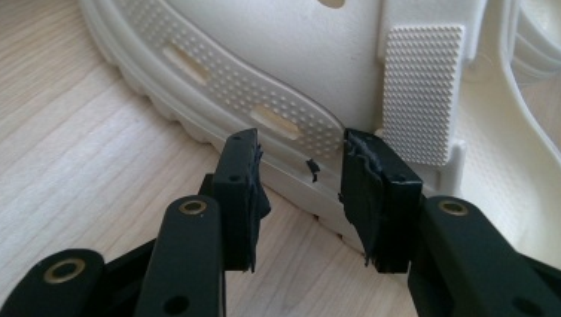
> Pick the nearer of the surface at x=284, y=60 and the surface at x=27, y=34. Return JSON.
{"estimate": "surface at x=284, y=60"}
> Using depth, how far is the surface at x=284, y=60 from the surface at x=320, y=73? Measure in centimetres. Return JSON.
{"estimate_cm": 1.2}
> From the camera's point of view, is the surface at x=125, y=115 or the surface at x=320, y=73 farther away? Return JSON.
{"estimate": "surface at x=125, y=115"}
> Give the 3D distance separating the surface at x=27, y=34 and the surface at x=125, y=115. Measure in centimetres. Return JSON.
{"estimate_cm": 4.9}
